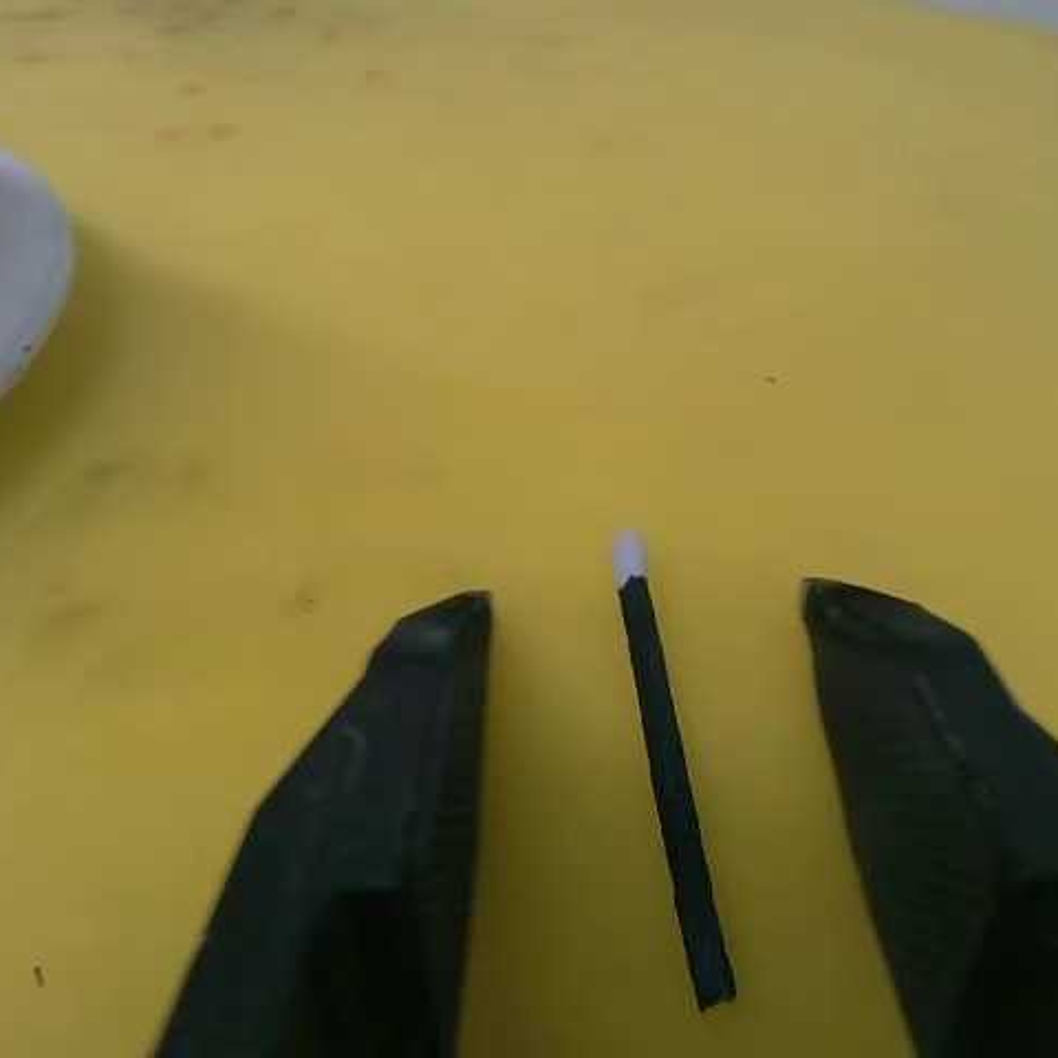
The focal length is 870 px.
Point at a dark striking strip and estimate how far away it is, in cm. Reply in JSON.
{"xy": [702, 935], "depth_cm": 8.3}
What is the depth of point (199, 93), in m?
0.20
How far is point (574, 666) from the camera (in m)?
0.10
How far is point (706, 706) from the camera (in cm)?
10.0
